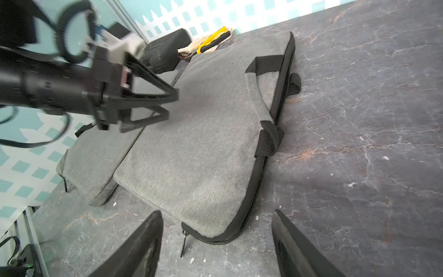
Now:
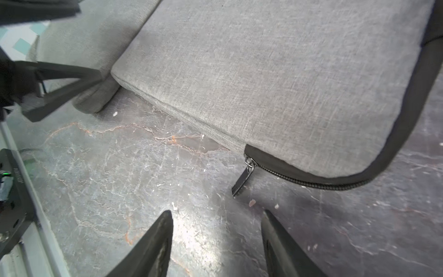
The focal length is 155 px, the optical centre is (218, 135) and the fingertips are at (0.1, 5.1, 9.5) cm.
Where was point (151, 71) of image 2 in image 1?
[137, 175]
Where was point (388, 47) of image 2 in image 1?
[238, 162]
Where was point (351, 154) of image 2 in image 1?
[219, 223]
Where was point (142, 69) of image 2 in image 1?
[132, 174]
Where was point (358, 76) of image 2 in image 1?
[227, 178]
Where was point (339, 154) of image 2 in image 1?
[214, 224]
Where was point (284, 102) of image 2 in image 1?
[197, 195]
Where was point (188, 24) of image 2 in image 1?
[159, 142]
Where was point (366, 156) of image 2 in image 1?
[225, 224]
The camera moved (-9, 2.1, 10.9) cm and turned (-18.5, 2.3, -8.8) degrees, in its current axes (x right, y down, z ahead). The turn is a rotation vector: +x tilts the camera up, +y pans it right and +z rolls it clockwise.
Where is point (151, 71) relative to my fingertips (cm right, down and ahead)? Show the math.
Match in image 1: (137, 175)
Lens distortion: small, but non-square pixels can throw off triangulation
Depth ≈ 18.4 cm
Right of the camera ≈ -7.8 cm
Down from the camera ≈ -7.1 cm
Offset = (right, down, depth) - fingertips = (-7.8, -7.1, 18.4) - (0.1, 5.1, 9.5) = (-7.9, -12.2, 8.9) cm
Between the fingers? no
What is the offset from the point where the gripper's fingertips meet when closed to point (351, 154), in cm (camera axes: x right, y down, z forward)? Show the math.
Match in image 1: (219, 223)
Lens distortion: small
Corrected for the turn = (219, 223) rotated by (18.5, -2.3, 8.8) degrees = (205, 164)
Shift in x = 205 - 351 = -146 px
Pixels from centre = 205 - 218 = -13 px
Depth = (focal length · move right - pixels from centre · move ahead) / shift = (155 · (-9) - (-13) · 10.9) / (-146) = (-1395 - (-141.7)) / (-146) = -1253.3 / (-146) = 8.6 cm
Right of the camera = (x - centre x) · depth / focal length = (351 - 218) · 8.6 / 155 = 7.4 cm
Down from the camera = (y - centre y) · depth / focal length = (154 - 135) · 8.6 / 155 = 1.1 cm
Offset = (right, down, depth) - fingertips = (7.4, 1.1, 8.6) - (0.1, 5.1, 9.5) = (7.3, -4.0, -0.9) cm
Between the fingers? no
